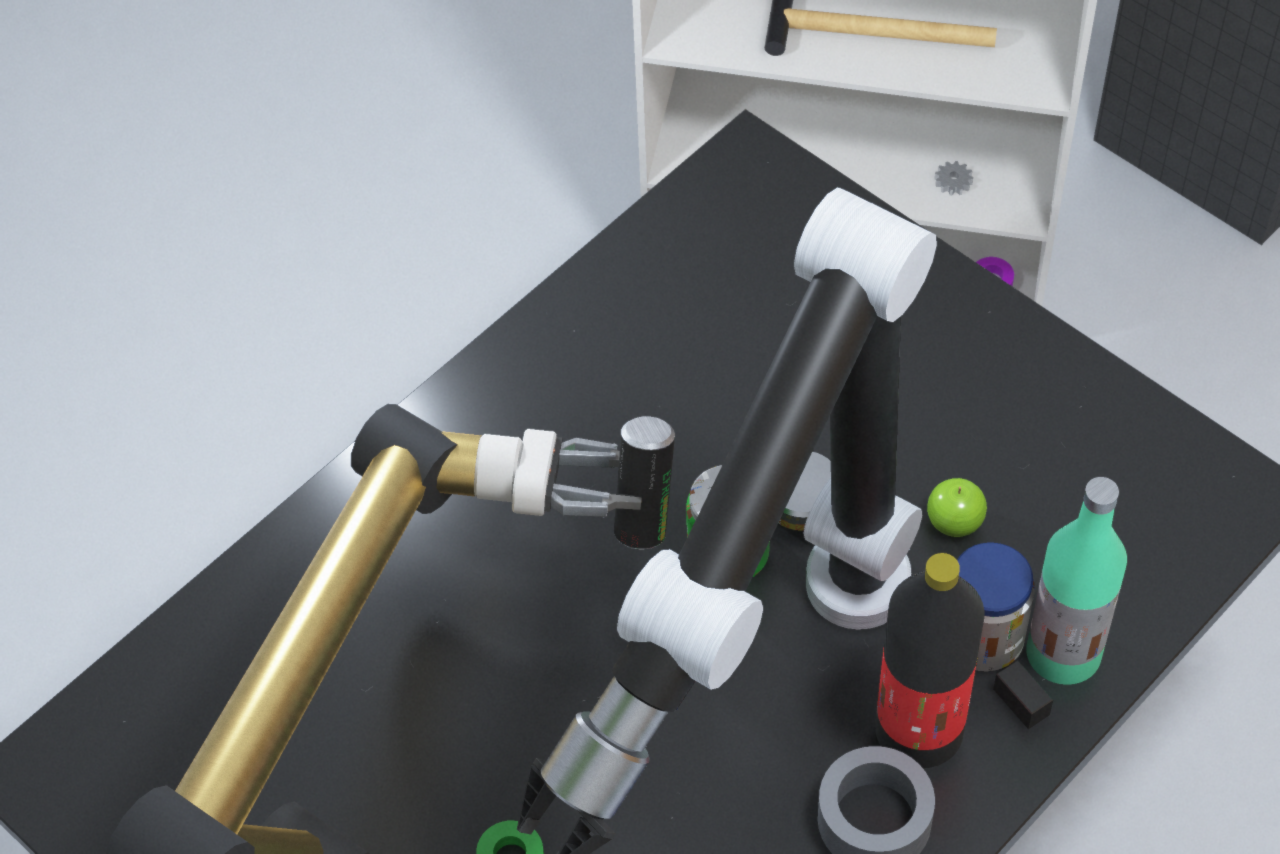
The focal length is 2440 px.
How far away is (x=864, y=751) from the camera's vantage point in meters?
2.370

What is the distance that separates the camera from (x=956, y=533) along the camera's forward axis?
99.68 inches

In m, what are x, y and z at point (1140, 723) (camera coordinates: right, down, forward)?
(0.644, 0.381, 3.144)

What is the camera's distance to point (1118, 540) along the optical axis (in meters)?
2.306

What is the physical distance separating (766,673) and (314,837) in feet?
1.744

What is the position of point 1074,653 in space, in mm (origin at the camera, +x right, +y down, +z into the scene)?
(428, 223, 2406)

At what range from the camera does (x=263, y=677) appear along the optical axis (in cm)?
211.1

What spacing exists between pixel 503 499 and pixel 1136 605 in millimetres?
659

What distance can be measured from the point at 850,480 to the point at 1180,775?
1020 millimetres

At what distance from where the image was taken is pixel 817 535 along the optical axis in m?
2.417

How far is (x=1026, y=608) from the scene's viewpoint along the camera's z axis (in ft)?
7.844

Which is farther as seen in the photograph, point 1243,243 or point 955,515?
point 1243,243

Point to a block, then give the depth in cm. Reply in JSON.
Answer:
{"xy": [1023, 694], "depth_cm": 241.6}

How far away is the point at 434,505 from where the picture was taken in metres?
2.453

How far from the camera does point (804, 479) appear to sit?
8.413 ft

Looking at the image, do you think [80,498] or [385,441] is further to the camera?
[80,498]

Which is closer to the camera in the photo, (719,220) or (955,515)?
(955,515)

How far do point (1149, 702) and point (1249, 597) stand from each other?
8.48 inches

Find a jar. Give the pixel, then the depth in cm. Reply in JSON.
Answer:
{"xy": [1000, 599], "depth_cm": 237.5}
